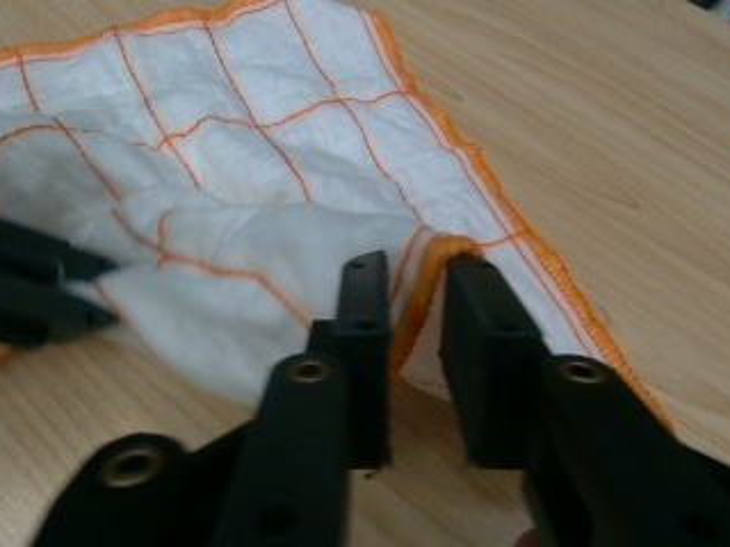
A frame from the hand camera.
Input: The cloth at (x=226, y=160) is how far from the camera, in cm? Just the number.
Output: 20.1
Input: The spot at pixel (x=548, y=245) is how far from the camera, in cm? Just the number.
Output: 20.6
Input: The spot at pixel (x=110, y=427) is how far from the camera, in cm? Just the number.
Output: 15.4
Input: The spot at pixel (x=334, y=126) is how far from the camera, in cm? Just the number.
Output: 22.4
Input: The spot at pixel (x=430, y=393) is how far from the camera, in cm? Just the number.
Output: 16.4
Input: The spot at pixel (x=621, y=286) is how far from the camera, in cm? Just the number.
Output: 19.8
